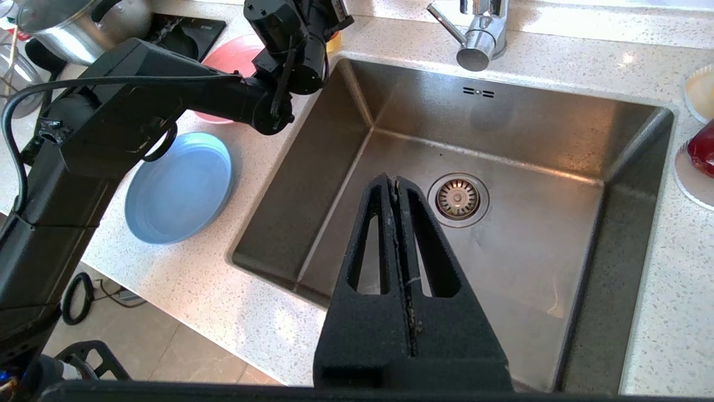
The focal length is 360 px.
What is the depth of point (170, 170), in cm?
62.0
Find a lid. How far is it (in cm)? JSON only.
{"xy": [38, 18], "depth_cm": 72.0}
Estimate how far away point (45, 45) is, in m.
0.747
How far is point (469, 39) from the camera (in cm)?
46.3
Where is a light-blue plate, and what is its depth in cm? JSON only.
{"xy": [182, 185], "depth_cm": 60.4}
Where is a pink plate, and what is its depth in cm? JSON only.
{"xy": [231, 57], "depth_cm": 69.5}
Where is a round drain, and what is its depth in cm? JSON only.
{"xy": [457, 193], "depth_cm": 68.2}
